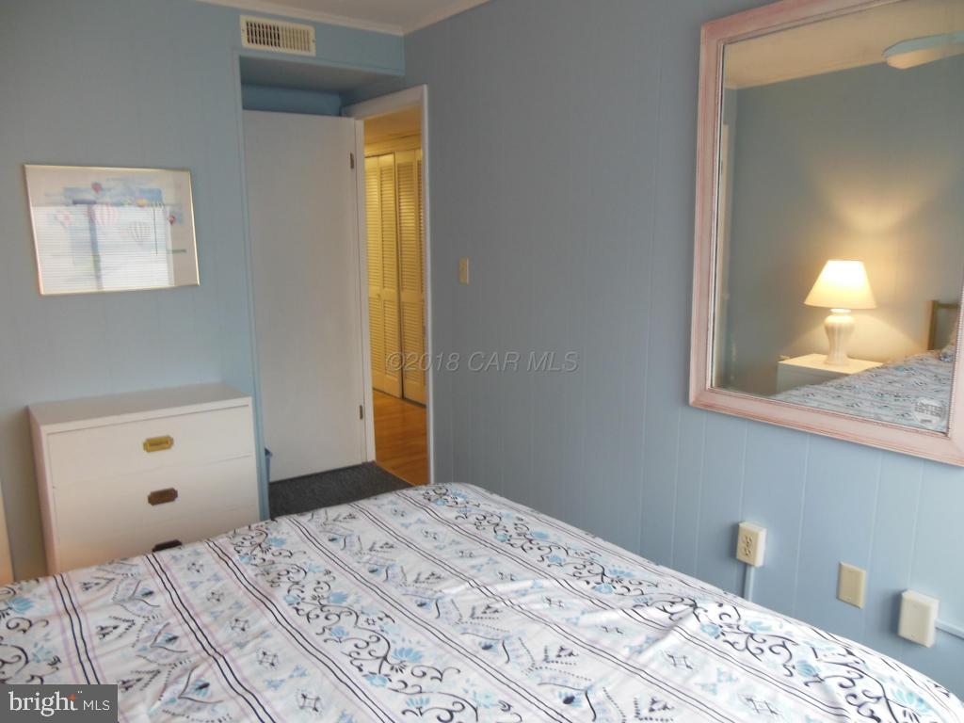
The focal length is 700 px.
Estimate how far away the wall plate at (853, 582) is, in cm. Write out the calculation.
Edge pixels: (854, 565), (850, 605)
Physical span: about 11.3 cm
Span in the image = sqrt((854 - 850)^2 + (605 - 565)^2) = 40 px
Depth = focal length * physical span / span in the image = 700 * 11.3 / 40 = 197.8 cm
